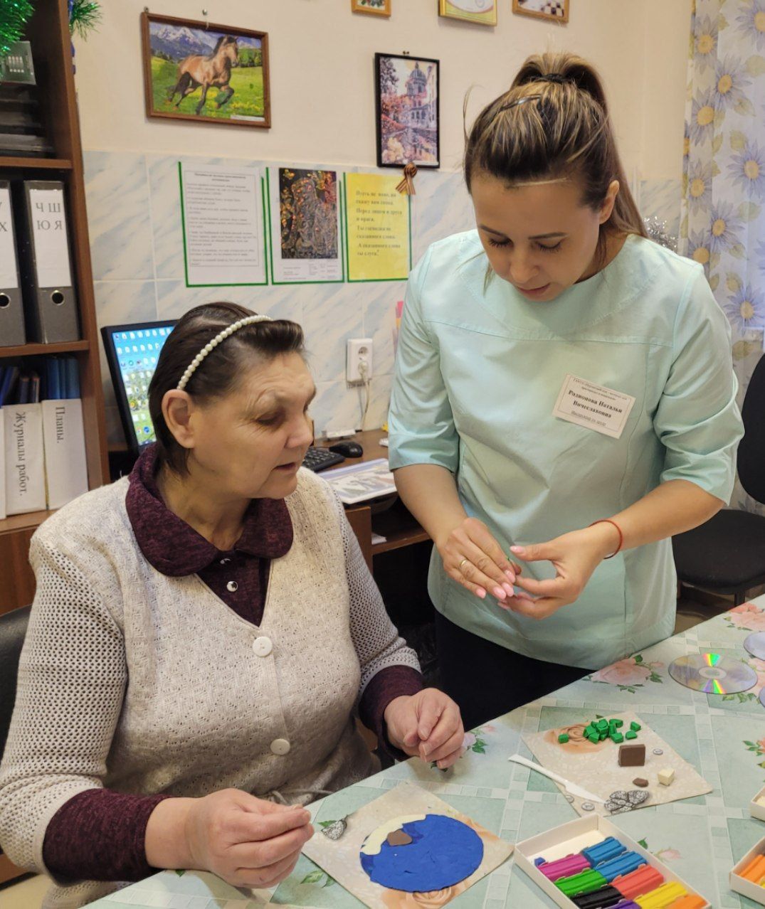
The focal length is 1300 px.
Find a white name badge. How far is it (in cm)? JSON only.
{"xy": [593, 406], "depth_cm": 179.8}
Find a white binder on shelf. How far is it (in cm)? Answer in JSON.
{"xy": [46, 262], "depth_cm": 237.2}
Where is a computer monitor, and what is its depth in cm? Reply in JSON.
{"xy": [134, 373], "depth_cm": 265.7}
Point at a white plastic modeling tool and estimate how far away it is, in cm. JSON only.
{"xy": [558, 779], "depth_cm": 160.4}
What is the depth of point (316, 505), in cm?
184.7
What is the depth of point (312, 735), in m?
1.73
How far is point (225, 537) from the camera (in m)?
1.76
